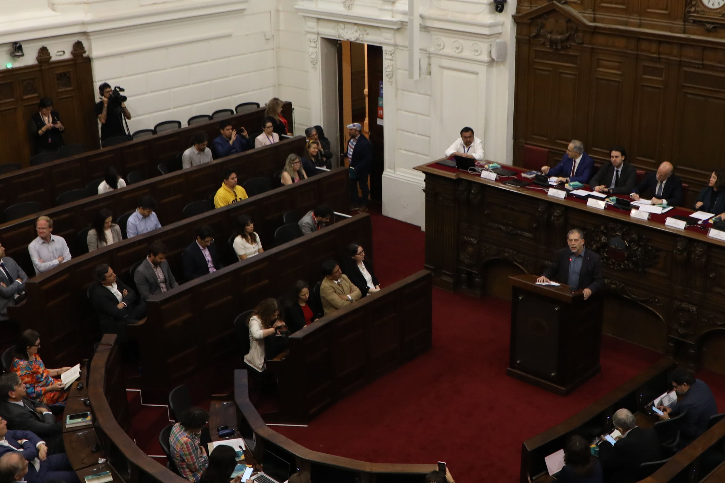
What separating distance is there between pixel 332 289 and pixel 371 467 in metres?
3.18

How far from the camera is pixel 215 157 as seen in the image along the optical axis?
12.5 metres

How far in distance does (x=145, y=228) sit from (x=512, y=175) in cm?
393

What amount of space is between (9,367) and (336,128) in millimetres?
7663

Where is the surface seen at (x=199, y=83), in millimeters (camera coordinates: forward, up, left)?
(13937, 2287, 2332)

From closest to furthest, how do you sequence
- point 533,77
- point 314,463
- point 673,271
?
point 314,463 < point 673,271 < point 533,77

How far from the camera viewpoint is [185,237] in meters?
10.0

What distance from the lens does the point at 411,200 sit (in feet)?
42.5

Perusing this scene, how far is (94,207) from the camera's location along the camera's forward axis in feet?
34.2

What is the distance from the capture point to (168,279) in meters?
9.25

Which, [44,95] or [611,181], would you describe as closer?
[611,181]

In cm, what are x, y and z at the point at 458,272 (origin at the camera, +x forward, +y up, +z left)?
(1090, -36, -111)

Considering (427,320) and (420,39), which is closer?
(427,320)

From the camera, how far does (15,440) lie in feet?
21.7

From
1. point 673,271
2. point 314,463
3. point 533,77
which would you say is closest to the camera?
point 314,463

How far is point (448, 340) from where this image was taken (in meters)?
9.82

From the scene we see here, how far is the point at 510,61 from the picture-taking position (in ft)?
38.2

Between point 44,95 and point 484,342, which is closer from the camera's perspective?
point 484,342

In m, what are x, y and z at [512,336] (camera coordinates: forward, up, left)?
(8.91, -0.89, -1.41)

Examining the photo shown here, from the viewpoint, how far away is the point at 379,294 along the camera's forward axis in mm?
8945

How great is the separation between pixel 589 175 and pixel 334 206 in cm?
318

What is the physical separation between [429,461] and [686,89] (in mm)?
5126

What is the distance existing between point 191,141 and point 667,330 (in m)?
6.63
